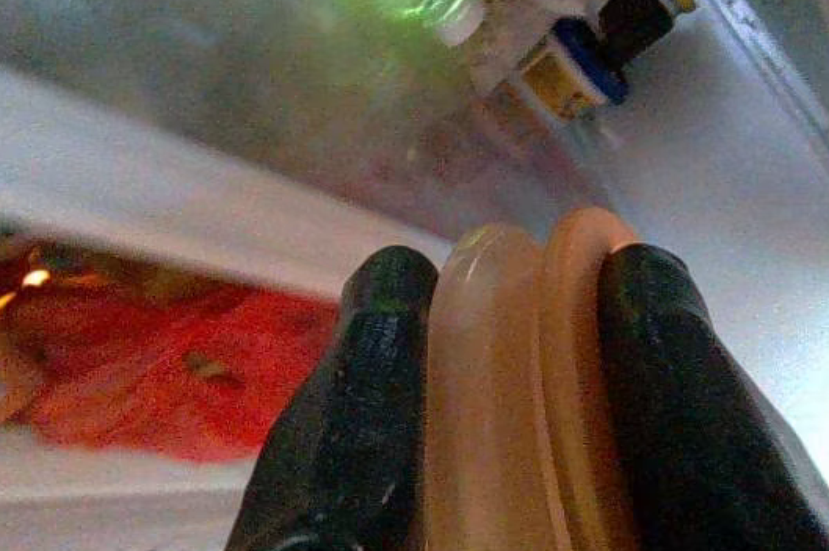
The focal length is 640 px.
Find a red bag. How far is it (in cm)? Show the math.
Pixel: (191, 379)
Edges: (170, 306), (170, 454)
Apparent size = 454 - 306 = 148 px
Real size ≈ 7.7 cm
Depth = focal length × real size / apparent size = 640 × 7.7 / 148 = 33.3 cm
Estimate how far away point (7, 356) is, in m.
0.28
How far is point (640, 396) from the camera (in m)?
0.07
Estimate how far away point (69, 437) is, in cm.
30.5
